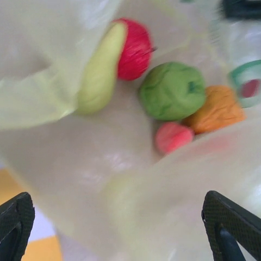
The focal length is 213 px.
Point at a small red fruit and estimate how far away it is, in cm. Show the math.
Location: (172, 136)
Edge pixels: (154, 145), (187, 126)
Apparent size = sqrt((187 - 154)**2 + (145 - 126)**2) = 38 px
Actual size ~ 4.4 cm
Distance from the camera = focal length * actual size / apparent size = 213 * 4.4 / 38 = 24.7 cm
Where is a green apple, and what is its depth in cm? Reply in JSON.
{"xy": [172, 89], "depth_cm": 22.6}
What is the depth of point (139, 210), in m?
0.231
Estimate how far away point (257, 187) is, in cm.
32.2
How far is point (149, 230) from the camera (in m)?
0.230
